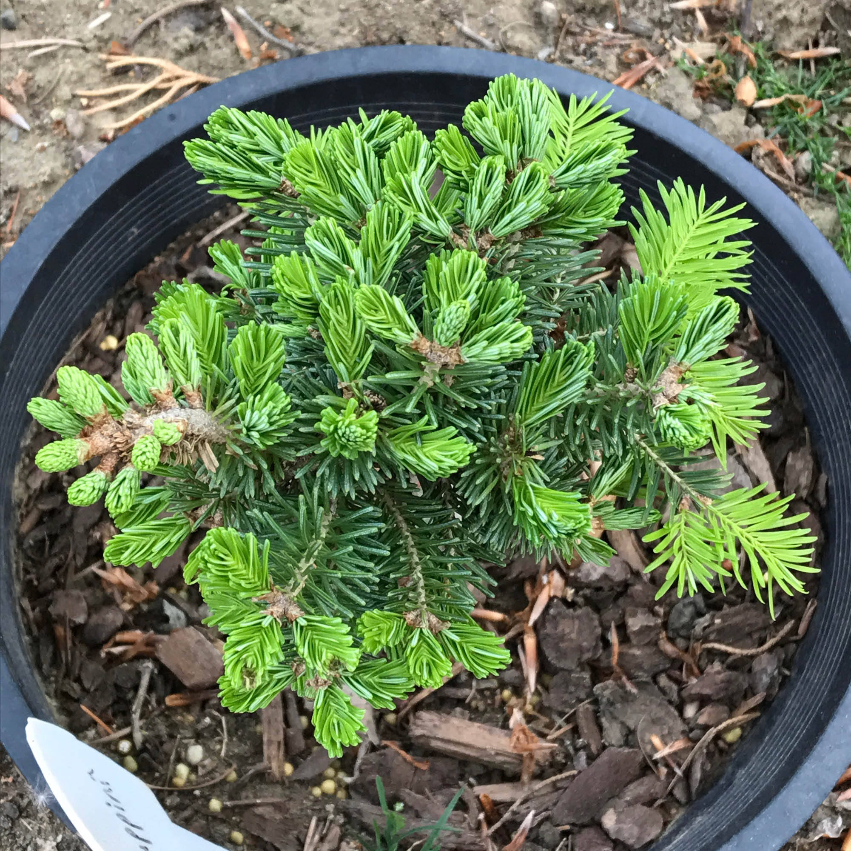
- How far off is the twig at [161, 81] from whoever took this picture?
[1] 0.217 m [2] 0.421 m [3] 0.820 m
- 2
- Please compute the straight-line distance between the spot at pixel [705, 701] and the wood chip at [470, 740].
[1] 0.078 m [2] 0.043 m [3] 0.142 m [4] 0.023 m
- 1
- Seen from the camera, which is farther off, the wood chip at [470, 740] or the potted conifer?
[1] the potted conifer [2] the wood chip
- 2
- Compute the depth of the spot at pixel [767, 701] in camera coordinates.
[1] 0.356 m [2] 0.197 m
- 1
